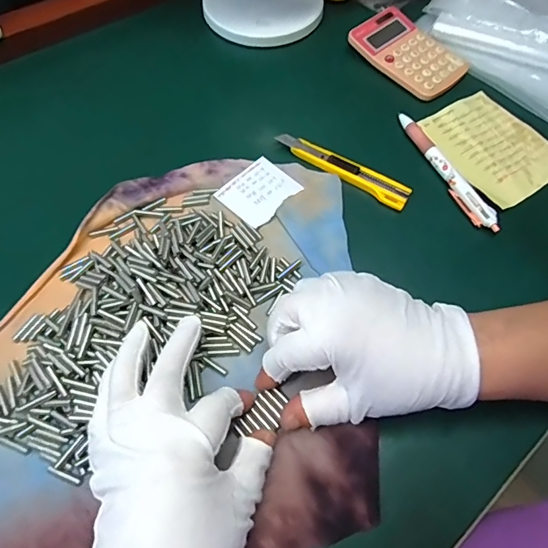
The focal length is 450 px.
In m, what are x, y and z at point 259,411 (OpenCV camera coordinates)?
(-0.009, 0.090, 0.307)

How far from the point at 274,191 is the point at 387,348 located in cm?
17.8

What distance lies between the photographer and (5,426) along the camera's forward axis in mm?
299

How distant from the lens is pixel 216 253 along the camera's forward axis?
34.7 cm

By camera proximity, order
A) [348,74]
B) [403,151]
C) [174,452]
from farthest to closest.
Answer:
[348,74] > [403,151] > [174,452]

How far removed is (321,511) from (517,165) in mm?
333

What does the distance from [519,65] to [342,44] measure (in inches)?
7.37

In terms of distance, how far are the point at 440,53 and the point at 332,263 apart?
27.4cm

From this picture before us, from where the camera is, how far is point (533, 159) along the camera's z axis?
0.402 metres

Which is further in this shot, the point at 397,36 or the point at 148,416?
the point at 397,36

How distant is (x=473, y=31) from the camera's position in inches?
17.95

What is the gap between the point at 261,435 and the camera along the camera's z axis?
0.928ft

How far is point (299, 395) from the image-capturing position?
0.953ft

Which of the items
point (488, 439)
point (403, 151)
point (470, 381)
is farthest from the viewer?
point (403, 151)

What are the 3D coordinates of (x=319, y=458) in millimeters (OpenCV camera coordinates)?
(29, 116, 296)

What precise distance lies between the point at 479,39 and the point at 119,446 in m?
0.499

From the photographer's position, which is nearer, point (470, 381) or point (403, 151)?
point (470, 381)

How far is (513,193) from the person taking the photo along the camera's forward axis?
0.388 metres

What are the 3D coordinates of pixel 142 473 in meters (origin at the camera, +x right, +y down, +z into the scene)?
(-0.066, 0.099, 0.235)

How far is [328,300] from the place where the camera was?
27.7 centimetres

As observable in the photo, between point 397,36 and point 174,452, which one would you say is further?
point 397,36

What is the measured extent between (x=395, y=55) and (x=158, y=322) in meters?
0.357

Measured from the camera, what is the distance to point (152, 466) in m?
0.236
